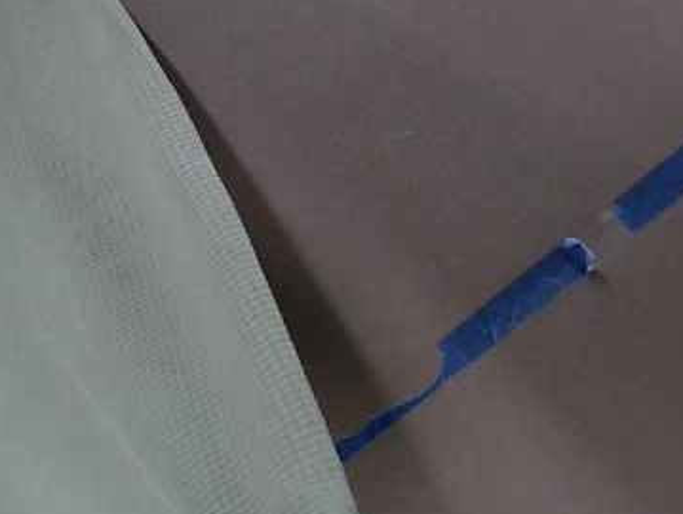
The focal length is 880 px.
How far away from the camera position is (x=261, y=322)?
20.6cm

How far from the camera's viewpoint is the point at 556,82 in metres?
0.244

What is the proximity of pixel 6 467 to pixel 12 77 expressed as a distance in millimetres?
127

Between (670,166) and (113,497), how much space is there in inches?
6.78

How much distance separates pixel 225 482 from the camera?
0.208 metres

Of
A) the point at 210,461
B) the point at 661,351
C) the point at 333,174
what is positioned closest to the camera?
the point at 210,461

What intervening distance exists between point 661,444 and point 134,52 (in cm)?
18.9

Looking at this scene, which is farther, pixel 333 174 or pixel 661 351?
pixel 333 174

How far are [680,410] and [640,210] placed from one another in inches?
2.05

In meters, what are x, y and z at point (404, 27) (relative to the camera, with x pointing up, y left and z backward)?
(0.067, -0.019, -0.256)

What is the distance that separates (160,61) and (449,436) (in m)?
0.145

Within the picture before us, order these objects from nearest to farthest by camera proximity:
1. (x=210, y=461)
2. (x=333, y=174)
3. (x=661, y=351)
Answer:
(x=210, y=461) → (x=661, y=351) → (x=333, y=174)

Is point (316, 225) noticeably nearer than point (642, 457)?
No

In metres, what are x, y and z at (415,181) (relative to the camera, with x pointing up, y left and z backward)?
(0.022, -0.021, -0.255)

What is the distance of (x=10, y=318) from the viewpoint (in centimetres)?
28.1

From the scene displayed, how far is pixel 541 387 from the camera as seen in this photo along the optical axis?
0.247 m

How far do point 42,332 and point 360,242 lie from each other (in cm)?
10.3

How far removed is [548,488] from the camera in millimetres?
247

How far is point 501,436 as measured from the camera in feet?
0.820

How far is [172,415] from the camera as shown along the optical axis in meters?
0.227

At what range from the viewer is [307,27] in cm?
26.4

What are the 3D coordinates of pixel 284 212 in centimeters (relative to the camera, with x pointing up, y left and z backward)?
(1.4, 1.7, -26.6)

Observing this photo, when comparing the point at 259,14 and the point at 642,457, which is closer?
the point at 642,457
